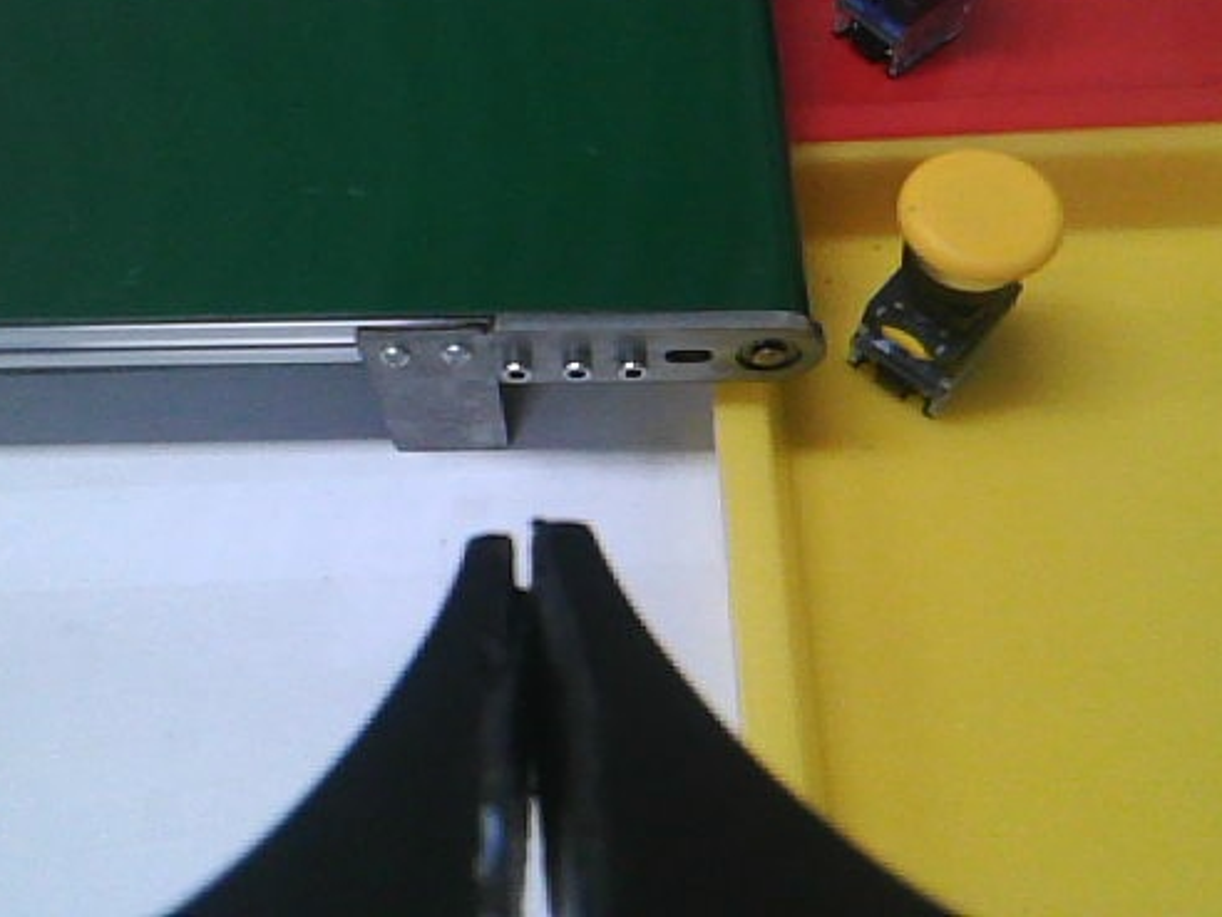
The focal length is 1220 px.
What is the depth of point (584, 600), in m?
0.10
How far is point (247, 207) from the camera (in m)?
0.32
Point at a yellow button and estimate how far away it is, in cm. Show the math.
Position in the image: (977, 209)
Endpoints: (907, 242), (1055, 192)
Apparent size = √((1055 − 907)² + (242 − 192)²) = 156 px
True size ≈ 3.8 cm
Distance = focal length × true size / apparent size = 1220 × 3.8 / 156 = 29.7 cm
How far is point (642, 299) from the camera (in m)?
0.30
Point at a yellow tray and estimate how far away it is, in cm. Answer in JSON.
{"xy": [1031, 607], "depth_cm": 32.1}
